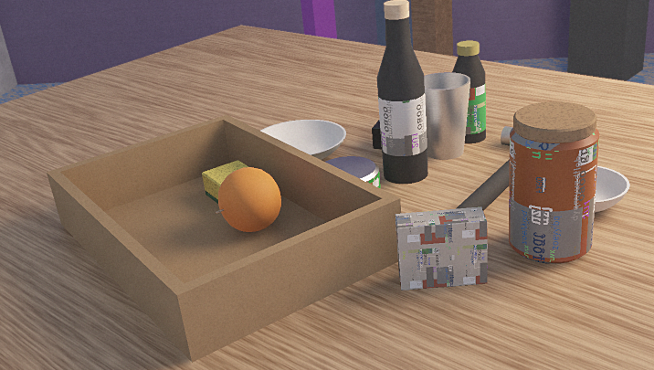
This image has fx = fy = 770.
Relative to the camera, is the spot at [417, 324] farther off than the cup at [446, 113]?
nope
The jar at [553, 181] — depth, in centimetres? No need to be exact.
75 cm
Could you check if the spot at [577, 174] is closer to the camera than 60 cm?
nope
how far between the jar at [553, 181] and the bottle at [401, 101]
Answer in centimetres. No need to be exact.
26 cm
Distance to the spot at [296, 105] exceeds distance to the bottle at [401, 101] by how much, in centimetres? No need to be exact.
37 cm
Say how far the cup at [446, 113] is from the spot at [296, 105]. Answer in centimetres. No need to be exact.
37 cm
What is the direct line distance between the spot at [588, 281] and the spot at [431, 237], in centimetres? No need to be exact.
17 cm
